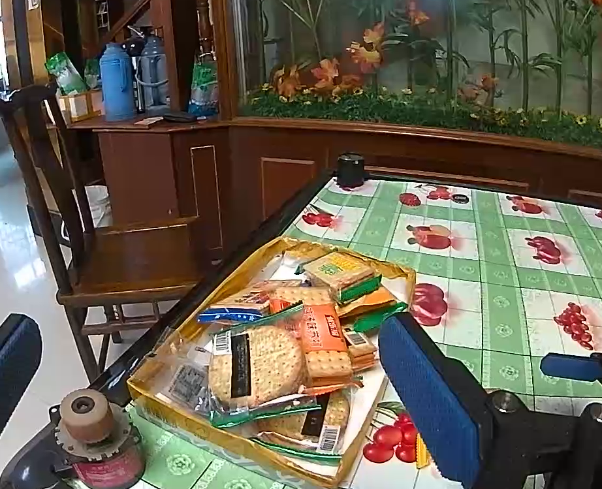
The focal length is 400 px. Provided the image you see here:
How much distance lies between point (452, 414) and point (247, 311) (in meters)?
0.30

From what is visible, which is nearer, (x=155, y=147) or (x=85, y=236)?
(x=85, y=236)

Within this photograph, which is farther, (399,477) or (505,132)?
(505,132)

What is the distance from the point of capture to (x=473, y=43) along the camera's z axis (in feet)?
4.14

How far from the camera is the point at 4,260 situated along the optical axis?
1.88 meters

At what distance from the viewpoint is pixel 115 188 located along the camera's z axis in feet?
5.60

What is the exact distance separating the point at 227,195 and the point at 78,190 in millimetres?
715

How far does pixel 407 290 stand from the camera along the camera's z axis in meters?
0.44

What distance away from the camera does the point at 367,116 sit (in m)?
1.47

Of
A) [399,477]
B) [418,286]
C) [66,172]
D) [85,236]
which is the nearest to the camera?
[399,477]

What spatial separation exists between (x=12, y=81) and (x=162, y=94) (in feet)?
3.47

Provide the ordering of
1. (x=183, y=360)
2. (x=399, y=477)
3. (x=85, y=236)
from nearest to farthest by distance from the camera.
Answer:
(x=399, y=477) → (x=183, y=360) → (x=85, y=236)

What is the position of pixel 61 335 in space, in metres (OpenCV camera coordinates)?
(-0.957, 0.406, 1.413)

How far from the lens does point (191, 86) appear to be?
1.59 m

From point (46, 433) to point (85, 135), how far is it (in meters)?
2.05

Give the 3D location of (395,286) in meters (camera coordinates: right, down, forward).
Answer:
(0.116, 0.052, 0.482)

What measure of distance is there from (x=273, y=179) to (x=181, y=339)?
1343mm

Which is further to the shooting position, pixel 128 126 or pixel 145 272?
pixel 128 126

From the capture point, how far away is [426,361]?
3.69 inches

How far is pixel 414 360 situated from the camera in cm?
9.8

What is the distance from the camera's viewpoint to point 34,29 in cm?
151.7

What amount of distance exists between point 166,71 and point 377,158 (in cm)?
97.0

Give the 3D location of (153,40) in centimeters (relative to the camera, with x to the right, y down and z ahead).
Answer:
(-63.0, -91.3, 154.6)
